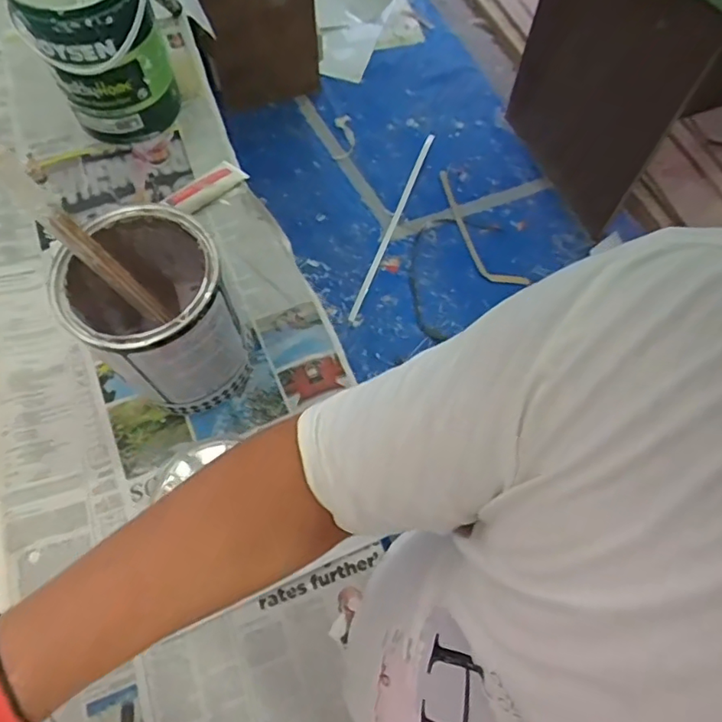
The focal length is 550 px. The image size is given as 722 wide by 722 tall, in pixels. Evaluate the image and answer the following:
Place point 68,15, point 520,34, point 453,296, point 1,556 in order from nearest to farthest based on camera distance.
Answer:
point 1,556 → point 68,15 → point 453,296 → point 520,34

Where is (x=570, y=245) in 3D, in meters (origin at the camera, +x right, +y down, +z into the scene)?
(0.702, -0.387, 1.859)

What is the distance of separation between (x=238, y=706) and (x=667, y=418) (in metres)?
0.555

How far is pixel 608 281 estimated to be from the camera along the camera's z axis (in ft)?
0.724

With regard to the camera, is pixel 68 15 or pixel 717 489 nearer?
pixel 717 489

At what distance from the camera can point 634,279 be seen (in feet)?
0.699

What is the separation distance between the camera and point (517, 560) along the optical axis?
234 mm

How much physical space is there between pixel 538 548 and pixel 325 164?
6.539ft

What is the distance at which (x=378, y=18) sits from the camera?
2.370m

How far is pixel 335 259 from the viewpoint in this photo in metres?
1.931

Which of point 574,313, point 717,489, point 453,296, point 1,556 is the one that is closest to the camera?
point 717,489

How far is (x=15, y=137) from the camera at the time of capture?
0.872 m

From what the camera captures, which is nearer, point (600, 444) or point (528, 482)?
point (600, 444)

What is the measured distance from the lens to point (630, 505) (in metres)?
0.196

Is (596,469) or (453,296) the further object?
(453,296)

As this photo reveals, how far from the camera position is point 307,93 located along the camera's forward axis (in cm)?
213.6

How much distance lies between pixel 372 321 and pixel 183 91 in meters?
0.960

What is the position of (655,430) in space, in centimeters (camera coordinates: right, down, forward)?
(10.2, 2.4, 19.1)

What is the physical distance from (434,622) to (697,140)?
77.48 inches

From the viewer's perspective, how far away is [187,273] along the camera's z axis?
0.688m

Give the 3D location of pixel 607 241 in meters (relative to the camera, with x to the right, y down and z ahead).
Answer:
(0.823, -0.399, 1.847)

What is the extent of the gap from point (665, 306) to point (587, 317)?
0.094 feet

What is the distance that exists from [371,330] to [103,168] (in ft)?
3.258
